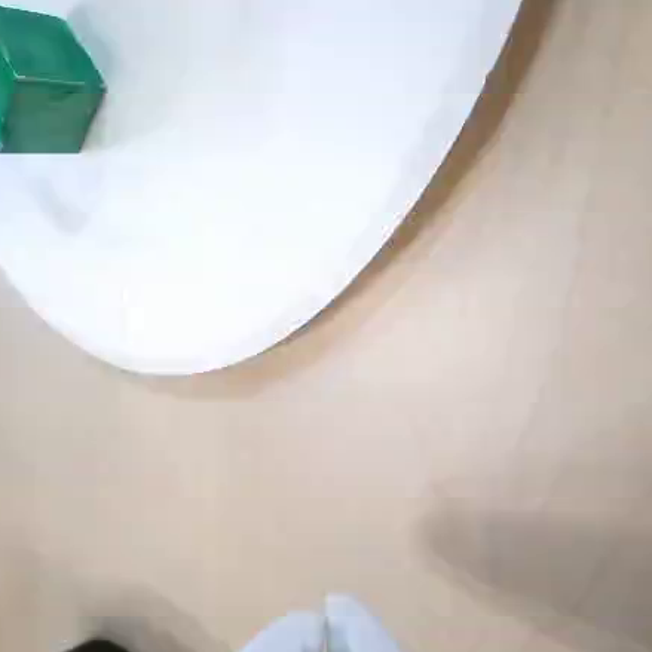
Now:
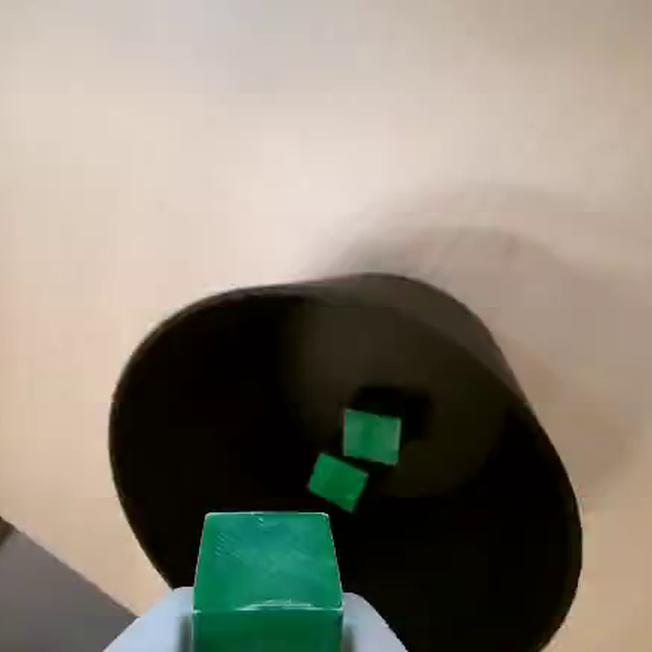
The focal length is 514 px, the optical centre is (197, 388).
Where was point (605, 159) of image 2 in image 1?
[204, 553]
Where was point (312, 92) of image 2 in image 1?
[42, 480]
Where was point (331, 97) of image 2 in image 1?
[51, 485]
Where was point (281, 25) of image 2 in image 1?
[15, 437]
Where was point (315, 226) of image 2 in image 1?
[76, 570]
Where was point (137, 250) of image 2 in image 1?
[2, 565]
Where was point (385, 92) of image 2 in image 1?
[74, 486]
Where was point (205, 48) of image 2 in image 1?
out of view
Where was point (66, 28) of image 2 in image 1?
out of view
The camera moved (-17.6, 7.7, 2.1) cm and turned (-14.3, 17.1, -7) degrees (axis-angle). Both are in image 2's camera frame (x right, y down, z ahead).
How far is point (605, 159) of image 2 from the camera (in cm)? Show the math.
In image 1: (204, 553)
Lens distortion: small
Without the rotation = (204, 553) rotated by (14.3, -17.1, 7) degrees = (37, 413)
Parallax in x = 37 - 605 = -568 px
Pixels from centre = 37 - 197 = -160 px
Depth = (focal length · move right - pixels from centre · move ahead) / parallax = (514 · (-17.6) - (-160) · 2.1) / (-568) = (-9046.4 - (-336)) / (-568) = -8710.4 / (-568) = 15.3 cm
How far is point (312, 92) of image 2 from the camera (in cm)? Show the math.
In image 1: (42, 480)
Lens distortion: small
Without the rotation = (42, 480) rotated by (14.3, -17.1, 7) degrees = (-150, 321)
Parallax in x = -150 - 312 = -462 px
Pixels from centre = -150 - 197 = -347 px
Depth = (focal length · move right - pixels from centre · move ahead) / parallax = (514 · (-17.6) - (-347) · 2.1) / (-462) = (-9046.4 - (-728.7)) / (-462) = -8317.7 / (-462) = 18.0 cm
